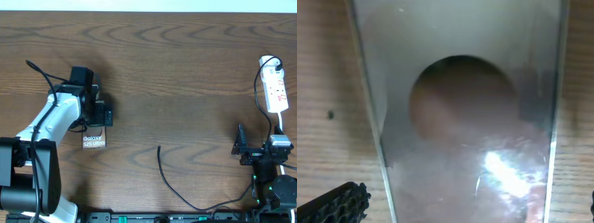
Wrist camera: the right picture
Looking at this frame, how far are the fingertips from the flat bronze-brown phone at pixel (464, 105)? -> Roughly 37 millimetres.
